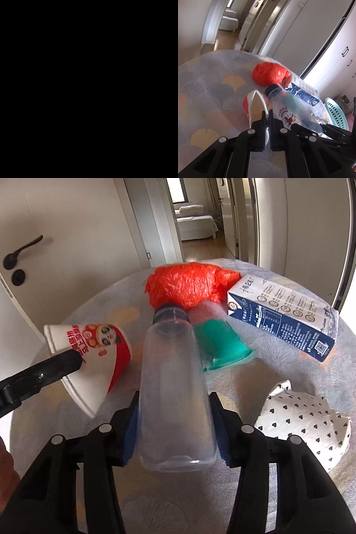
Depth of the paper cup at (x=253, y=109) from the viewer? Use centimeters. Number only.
12.2
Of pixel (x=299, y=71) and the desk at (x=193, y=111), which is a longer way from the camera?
pixel (x=299, y=71)
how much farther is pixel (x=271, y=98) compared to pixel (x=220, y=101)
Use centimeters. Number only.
4.5
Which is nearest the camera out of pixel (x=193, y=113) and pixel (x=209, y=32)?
pixel (x=193, y=113)
